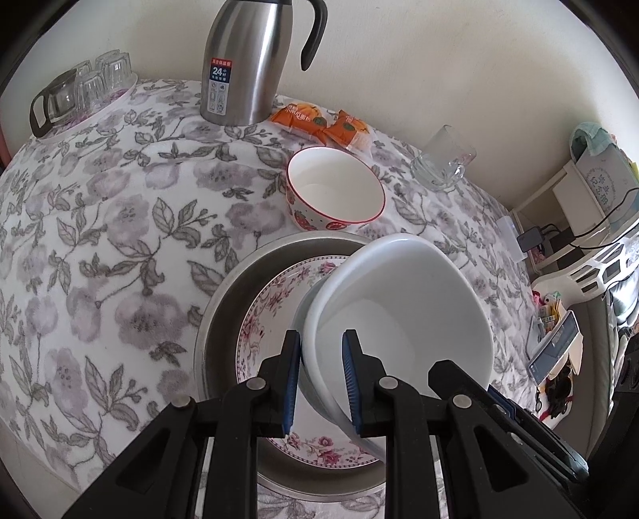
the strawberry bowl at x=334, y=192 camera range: 12.3 inches.
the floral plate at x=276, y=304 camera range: 7.7 inches.
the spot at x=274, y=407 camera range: 2.7 inches.
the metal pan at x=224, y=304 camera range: 6.5 inches.
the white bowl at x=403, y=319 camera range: 6.3 inches.
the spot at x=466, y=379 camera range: 3.9 inches.
